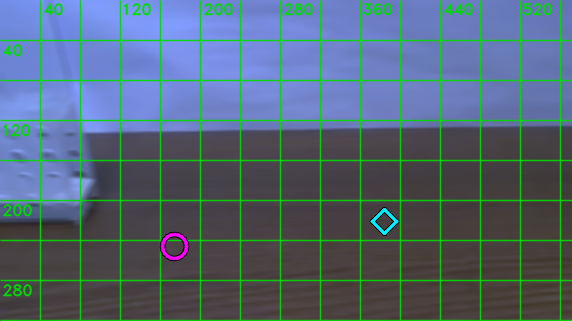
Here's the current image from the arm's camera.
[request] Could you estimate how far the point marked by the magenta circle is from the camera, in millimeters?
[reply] roughly 439 millimeters
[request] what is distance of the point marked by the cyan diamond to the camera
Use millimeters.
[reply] roughly 462 millimeters
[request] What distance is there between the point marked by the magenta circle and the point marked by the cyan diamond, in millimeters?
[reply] roughly 170 millimeters
